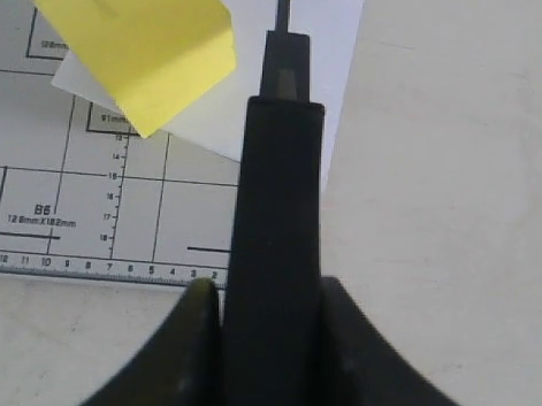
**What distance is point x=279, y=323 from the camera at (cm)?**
9.7

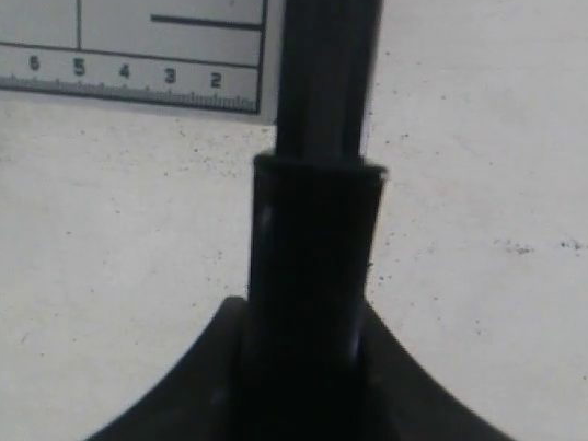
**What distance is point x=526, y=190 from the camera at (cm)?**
14.7

